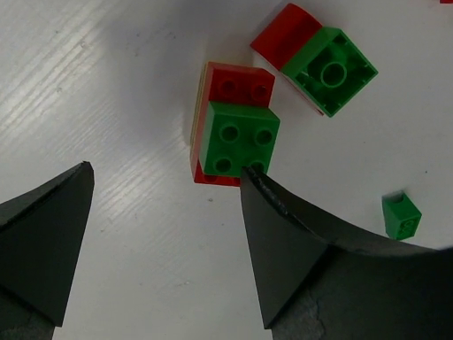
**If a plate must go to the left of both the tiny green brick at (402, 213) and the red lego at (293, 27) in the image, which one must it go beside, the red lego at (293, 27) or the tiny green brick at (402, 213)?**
the red lego

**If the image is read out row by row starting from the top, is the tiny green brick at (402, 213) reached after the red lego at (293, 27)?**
yes

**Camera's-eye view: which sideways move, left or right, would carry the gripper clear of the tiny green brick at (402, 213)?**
left

